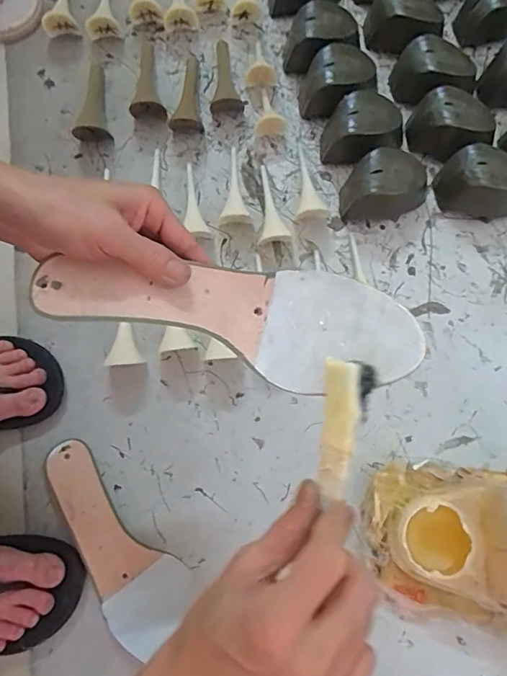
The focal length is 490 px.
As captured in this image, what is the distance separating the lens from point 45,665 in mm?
482

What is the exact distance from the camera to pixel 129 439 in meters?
0.548

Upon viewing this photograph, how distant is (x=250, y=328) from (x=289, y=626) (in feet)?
0.615

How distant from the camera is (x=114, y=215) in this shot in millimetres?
314

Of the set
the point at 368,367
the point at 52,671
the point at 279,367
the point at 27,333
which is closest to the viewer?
the point at 368,367

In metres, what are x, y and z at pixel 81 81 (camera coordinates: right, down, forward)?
(-0.248, -0.371, 0.704)

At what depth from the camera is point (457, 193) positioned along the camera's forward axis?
60.4cm

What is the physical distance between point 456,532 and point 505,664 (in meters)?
0.135

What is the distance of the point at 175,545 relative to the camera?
51.1cm

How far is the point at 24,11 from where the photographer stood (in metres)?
0.744

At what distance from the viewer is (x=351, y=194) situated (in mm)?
597

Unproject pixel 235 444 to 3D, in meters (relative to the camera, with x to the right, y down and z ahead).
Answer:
(-0.020, 0.119, 0.545)

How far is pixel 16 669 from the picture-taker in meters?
0.482

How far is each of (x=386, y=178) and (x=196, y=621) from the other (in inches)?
19.89

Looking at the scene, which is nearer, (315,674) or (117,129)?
(315,674)

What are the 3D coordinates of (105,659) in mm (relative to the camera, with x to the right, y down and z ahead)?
(-145, 315, 478)

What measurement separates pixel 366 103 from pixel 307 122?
93mm

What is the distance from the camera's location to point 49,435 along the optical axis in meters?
0.550

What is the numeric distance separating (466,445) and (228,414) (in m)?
0.267

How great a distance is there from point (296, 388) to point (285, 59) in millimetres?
581

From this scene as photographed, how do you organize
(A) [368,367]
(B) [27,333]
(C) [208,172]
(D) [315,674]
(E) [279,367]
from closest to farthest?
1. (D) [315,674]
2. (A) [368,367]
3. (E) [279,367]
4. (B) [27,333]
5. (C) [208,172]

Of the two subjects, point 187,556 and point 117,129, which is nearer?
point 187,556

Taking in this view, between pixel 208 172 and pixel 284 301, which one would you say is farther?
pixel 208 172
